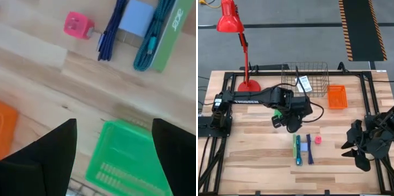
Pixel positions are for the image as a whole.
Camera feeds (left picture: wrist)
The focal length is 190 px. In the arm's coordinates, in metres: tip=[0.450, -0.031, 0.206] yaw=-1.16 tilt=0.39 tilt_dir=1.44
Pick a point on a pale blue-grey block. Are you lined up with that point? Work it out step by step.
Pale blue-grey block: pixel (135, 19)
Spot straight below the gripper: (148, 88)
Offset right in the picture ≈ -0.018 m
Offset up in the picture ≈ 0.103 m
Picture right, in the arm's axes = (cos(yaw), sin(yaw)) = (cos(-1.16), sin(-1.16)) = (0.399, -0.917)
Picture up, in the arm's axes = (-sin(yaw), cos(yaw)) = (0.917, 0.399)
Move = offset right * picture right + offset up * picture up = -0.018 * (0.399, -0.917) + 0.103 * (0.917, 0.399) = (0.087, 0.058) m
New position = tip + move = (0.450, -0.031) + (0.087, 0.058) = (0.537, 0.027) m
Length of the move = sqrt(0.087^2 + 0.058^2) = 0.105 m
Lined up (within 0.02 m)? 0.105 >= 0.02, so no
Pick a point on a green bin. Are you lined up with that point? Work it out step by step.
Green bin: pixel (135, 158)
Spot straight below the gripper: (148, 88)
Offset right in the picture ≈ -0.017 m
Offset up in the picture ≈ -0.127 m
Picture right, in the arm's axes = (cos(yaw), sin(yaw)) = (cos(-1.16), sin(-1.16)) = (0.399, -0.917)
Picture up, in the arm's axes = (-sin(yaw), cos(yaw)) = (0.917, 0.399)
Move = offset right * picture right + offset up * picture up = -0.017 * (0.399, -0.917) + (-0.127) * (0.917, 0.399) = (-0.123, -0.035) m
New position = tip + move = (0.450, -0.031) + (-0.123, -0.035) = (0.327, -0.066) m
Length of the move = sqrt((-0.123)^2 + (-0.035)^2) = 0.128 m
Lined up (within 0.02 m)? 0.128 >= 0.02, so no
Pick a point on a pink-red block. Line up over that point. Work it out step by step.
Pink-red block: pixel (77, 25)
Spot straight below the gripper: (148, 88)
Offset right in the picture ≈ -0.102 m
Offset up in the picture ≈ 0.097 m
Picture right, in the arm's axes = (cos(yaw), sin(yaw)) = (cos(-1.16), sin(-1.16)) = (0.399, -0.917)
Picture up, in the arm's axes = (-sin(yaw), cos(yaw)) = (0.917, 0.399)
Move = offset right * picture right + offset up * picture up = -0.102 * (0.399, -0.917) + 0.097 * (0.917, 0.399) = (0.048, 0.132) m
New position = tip + move = (0.450, -0.031) + (0.048, 0.132) = (0.498, 0.101) m
Length of the move = sqrt(0.048^2 + 0.132^2) = 0.140 m
Lined up already (within 0.02 m)? 0.140 >= 0.02, so no
